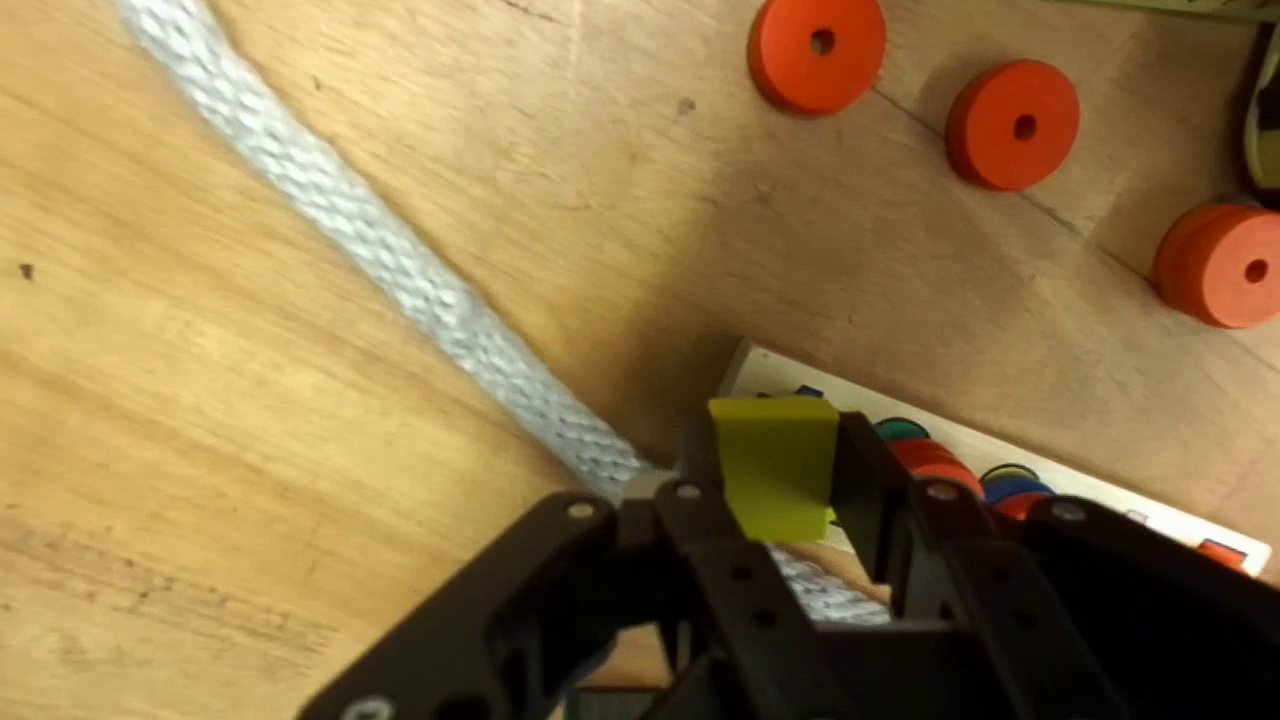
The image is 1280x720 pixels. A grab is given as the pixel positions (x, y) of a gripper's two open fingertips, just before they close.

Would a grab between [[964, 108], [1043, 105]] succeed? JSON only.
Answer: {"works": false, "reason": "too_narrow"}

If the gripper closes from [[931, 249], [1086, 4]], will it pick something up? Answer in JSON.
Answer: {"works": true}

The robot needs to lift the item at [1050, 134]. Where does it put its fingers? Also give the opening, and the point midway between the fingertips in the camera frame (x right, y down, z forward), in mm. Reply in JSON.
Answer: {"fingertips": [[995, 224], [1013, 22]], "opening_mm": 56, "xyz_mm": [106, -70, 215]}

